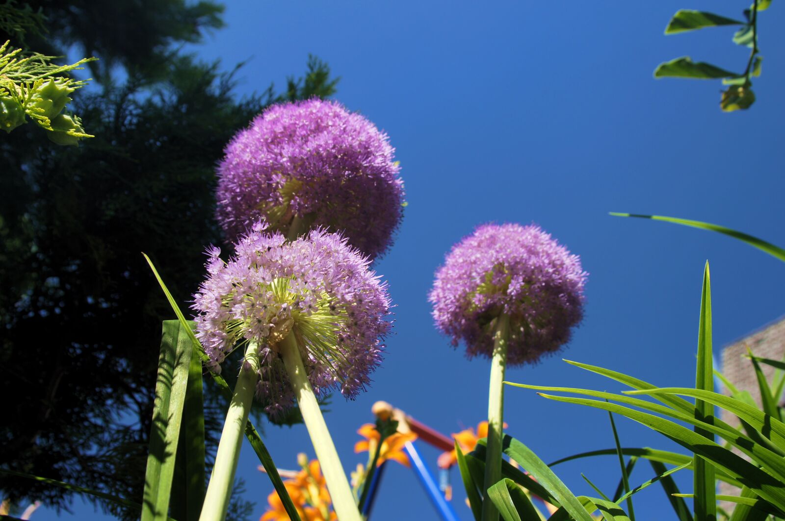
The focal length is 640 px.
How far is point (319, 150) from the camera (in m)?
0.39
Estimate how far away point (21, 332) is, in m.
0.57
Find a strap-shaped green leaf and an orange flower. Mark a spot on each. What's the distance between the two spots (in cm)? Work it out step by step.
Strap-shaped green leaf: at (690, 70), depth ~ 39.7 cm
Orange flower: at (464, 443), depth ~ 68.5 cm
Offset in the image plane ~ 33.3 cm
Depth offset = 68.5 - 39.7 = 28.8 cm
Total distance = sqrt(offset in the image plane**2 + depth offset**2) = sqrt(33.3**2 + 28.8**2) = 44.0 cm
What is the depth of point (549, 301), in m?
0.44
